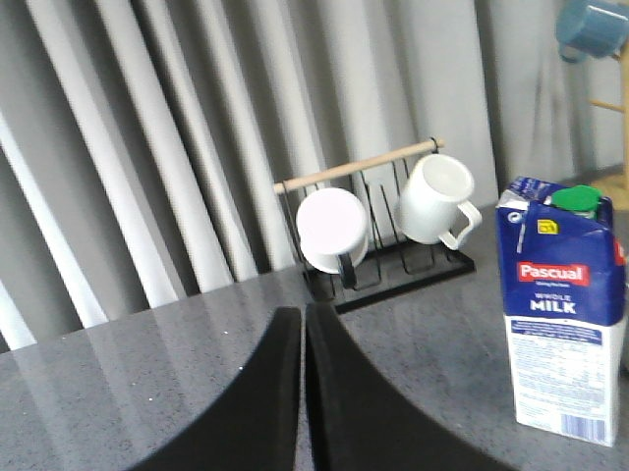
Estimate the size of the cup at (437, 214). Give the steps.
Actual size ~ 12.2 cm
Edge pixels: (423, 243), (462, 164)
Size in pixels = sqrt((462 - 423)**2 + (243 - 164)**2) = 88 px
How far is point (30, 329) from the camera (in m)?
0.769
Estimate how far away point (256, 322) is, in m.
0.687
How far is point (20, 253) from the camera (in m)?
0.755
